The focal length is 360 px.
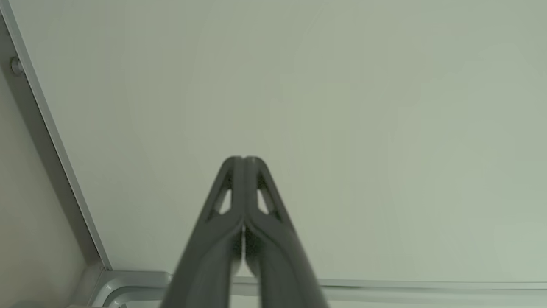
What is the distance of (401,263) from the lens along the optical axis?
2.760 feet

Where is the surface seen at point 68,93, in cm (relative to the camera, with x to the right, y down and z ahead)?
(-37.7, -11.1, 61.8)

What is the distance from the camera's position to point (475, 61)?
0.58m

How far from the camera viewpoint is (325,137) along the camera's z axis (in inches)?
26.21

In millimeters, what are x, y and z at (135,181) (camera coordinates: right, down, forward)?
(-288, 58, 727)

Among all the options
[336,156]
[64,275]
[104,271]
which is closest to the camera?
[336,156]

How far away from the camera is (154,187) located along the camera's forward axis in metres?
0.73

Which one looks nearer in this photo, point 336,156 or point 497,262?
point 336,156

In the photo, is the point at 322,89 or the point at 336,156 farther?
the point at 336,156

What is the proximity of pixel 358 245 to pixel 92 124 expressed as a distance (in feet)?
2.00

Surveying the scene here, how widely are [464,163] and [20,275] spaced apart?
0.87 meters

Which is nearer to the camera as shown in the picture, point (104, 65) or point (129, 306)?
point (104, 65)

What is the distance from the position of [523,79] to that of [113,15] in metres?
0.65

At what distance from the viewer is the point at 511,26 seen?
54.5 centimetres

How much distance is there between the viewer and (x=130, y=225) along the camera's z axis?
0.80m

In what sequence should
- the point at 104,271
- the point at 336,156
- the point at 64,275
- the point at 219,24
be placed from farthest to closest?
the point at 104,271 > the point at 64,275 > the point at 336,156 > the point at 219,24

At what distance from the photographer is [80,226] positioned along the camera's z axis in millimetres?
863

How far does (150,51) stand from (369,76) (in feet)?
1.19

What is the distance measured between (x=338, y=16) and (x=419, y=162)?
1.019ft

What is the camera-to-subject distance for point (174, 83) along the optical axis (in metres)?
0.61

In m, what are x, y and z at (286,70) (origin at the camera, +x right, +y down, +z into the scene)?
(0.021, -0.139, 0.598)

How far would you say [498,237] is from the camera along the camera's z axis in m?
0.78

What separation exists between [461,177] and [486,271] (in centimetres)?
29.0
